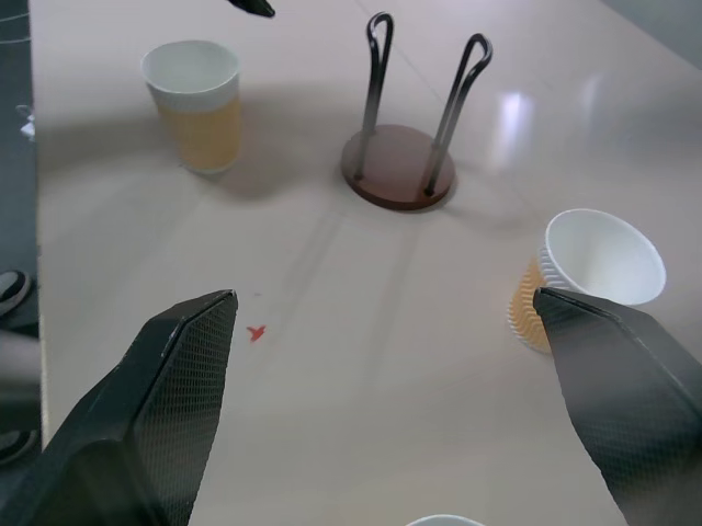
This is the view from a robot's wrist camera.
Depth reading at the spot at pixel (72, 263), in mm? 317
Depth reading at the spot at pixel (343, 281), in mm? 328
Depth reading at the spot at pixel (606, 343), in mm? 77
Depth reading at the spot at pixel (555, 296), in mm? 95
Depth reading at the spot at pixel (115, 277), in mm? 313
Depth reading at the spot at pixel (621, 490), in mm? 73
